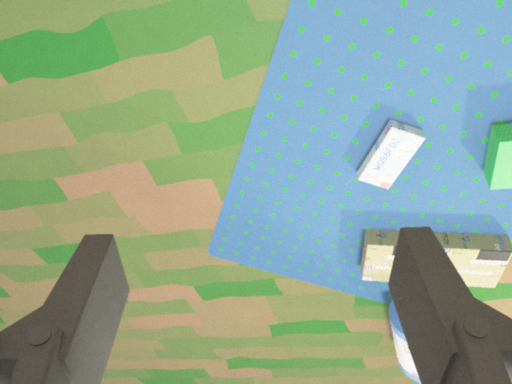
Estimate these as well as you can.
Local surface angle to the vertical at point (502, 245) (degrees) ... 0
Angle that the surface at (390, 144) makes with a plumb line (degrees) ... 90
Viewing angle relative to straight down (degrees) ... 44
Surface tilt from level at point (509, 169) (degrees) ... 0
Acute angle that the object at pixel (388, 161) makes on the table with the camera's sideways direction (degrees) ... 73
